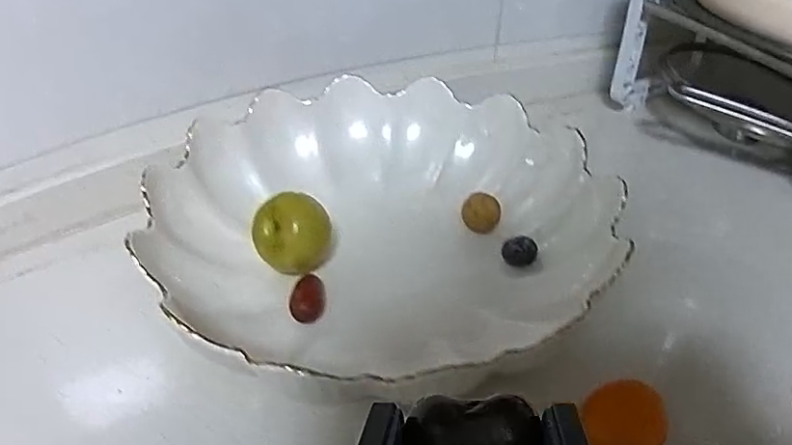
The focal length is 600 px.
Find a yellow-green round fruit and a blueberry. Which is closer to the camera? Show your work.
Yellow-green round fruit: at (293, 229), depth: about 32.8 cm
Blueberry: at (518, 251), depth: about 36.7 cm
Comparison: 32.8 < 36.7
Answer: yellow-green round fruit
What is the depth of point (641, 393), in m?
0.277
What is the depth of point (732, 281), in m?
0.400
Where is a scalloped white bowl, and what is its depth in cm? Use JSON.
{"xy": [427, 312], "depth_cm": 34.3}
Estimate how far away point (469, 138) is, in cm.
42.8
